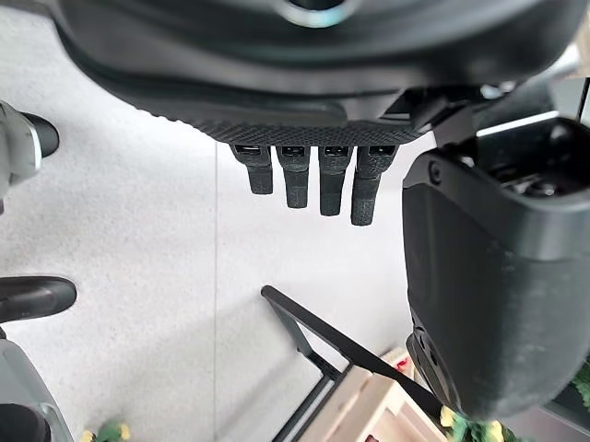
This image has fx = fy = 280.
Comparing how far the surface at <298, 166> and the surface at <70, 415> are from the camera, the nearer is the surface at <298, 166>.
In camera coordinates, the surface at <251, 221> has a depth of 66.3 cm.
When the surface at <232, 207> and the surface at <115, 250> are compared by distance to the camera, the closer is the surface at <115, 250>.
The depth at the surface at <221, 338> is 67.2 cm.
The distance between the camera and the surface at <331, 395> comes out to 48.5 cm.
